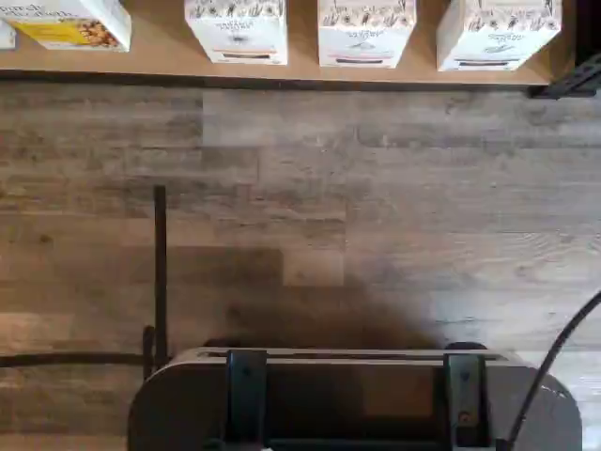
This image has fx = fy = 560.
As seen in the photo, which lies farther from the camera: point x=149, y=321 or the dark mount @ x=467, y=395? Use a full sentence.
For point x=149, y=321 versus the dark mount @ x=467, y=395, the deeper object is point x=149, y=321.

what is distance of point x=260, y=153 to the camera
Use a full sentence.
The range from the camera to point x=260, y=153 is 96.5 centimetres.

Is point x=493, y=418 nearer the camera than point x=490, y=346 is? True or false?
true

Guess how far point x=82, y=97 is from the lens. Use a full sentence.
The camera's distance to point x=82, y=97 comes out to 97.0 centimetres.

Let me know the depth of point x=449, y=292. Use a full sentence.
In camera coordinates, point x=449, y=292 has a depth of 95.5 centimetres.

